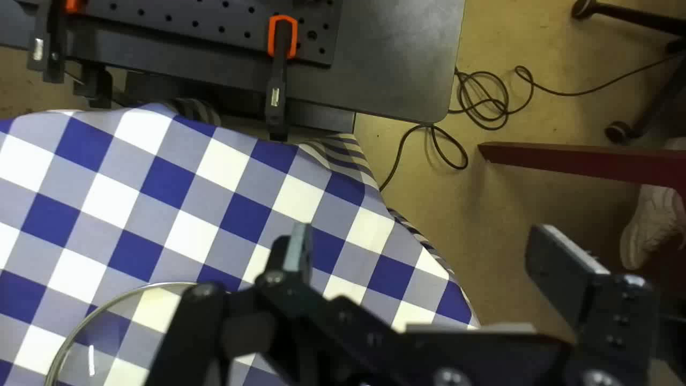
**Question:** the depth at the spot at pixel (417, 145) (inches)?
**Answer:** 47.5

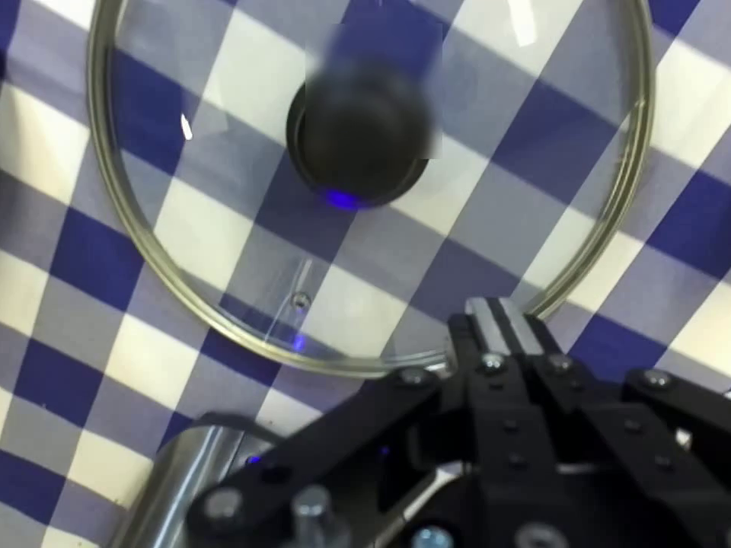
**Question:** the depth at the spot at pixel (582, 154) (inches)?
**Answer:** 10.1

